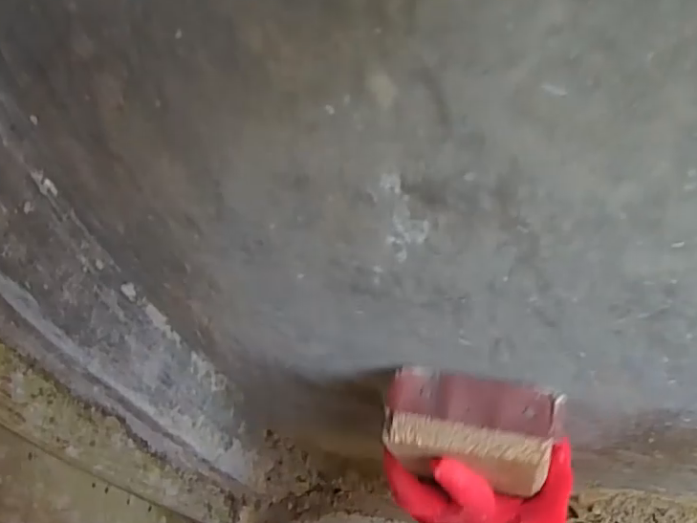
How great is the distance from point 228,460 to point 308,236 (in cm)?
31.0

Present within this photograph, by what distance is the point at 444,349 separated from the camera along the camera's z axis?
283 millimetres

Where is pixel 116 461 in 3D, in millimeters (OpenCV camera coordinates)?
(-168, 124, 365)

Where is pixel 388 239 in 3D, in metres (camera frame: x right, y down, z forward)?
(0.015, -0.008, 0.220)

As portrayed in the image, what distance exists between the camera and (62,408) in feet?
1.019

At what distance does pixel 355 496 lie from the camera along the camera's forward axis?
21.88 inches

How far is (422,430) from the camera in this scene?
29.6cm

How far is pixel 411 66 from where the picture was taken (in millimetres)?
150

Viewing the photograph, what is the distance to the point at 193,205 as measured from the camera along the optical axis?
0.243 metres

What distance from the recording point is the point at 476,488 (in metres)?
0.311

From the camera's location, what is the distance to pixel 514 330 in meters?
0.247

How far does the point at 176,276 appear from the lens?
1.012 feet

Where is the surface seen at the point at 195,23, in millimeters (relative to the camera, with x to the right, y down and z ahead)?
(-50, -69, 161)

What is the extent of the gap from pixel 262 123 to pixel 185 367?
26.4 cm
